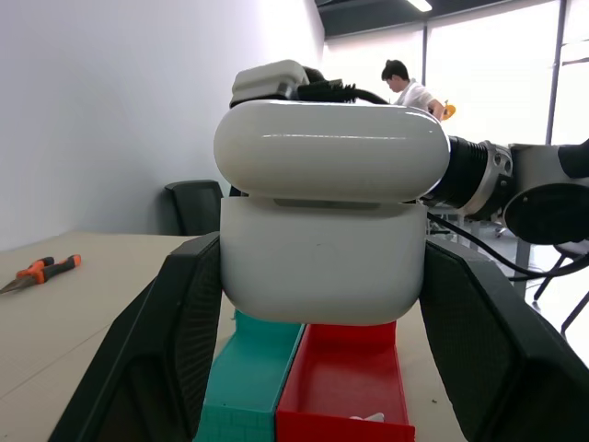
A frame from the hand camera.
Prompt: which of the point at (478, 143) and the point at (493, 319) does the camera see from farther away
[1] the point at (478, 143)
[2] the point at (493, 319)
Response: 1

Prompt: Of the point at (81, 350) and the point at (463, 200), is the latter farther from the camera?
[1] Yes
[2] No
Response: 2

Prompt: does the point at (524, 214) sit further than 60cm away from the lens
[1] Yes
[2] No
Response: 2

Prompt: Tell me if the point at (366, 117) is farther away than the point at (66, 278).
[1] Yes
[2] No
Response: 2

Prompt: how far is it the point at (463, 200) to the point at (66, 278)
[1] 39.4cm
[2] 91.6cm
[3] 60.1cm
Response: 3

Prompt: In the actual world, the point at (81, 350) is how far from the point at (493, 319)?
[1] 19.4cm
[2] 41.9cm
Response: 2

